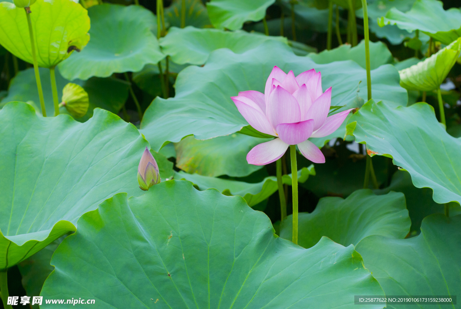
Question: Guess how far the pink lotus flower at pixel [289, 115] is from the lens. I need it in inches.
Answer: 31.0 inches

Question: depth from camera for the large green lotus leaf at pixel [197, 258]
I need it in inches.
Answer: 31.8 inches

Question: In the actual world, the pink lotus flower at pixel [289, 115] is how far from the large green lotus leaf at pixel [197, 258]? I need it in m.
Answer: 0.284 meters

